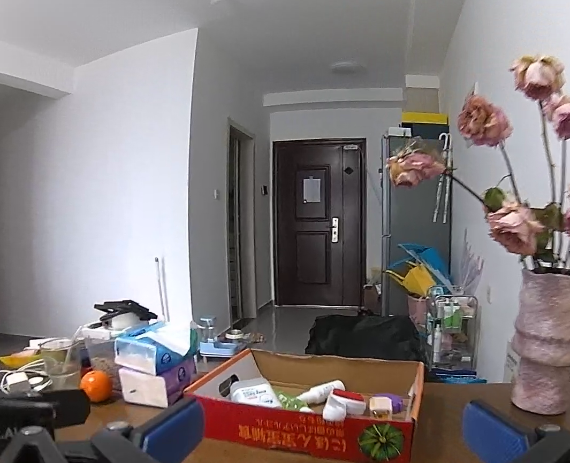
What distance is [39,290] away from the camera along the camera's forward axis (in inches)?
134.12

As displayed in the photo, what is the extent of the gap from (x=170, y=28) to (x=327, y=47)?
1.441 m

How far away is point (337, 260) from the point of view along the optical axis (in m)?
4.979

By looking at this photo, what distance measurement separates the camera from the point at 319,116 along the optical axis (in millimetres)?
4981

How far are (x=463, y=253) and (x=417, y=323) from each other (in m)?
0.586

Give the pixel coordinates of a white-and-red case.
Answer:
(346, 402)

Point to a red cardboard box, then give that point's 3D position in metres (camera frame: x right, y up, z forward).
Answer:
[301,433], at (0.017, -0.263, 0.474)

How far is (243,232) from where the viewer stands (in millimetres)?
4385

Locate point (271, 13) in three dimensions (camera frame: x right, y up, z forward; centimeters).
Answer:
(-16.0, 175.7, 283.8)

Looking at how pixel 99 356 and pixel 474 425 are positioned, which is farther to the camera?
pixel 99 356

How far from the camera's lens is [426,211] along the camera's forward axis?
10.138ft

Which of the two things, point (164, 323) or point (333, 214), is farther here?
point (333, 214)

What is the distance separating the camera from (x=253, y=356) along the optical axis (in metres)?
0.743

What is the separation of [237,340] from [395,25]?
296.5 cm

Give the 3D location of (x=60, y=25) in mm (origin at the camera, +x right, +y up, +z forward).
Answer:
(-1827, 1744, 2521)

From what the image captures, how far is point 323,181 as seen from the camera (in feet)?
16.447

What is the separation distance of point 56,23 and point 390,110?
3863mm

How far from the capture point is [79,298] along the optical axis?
10.737ft

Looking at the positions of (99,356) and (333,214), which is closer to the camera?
(99,356)
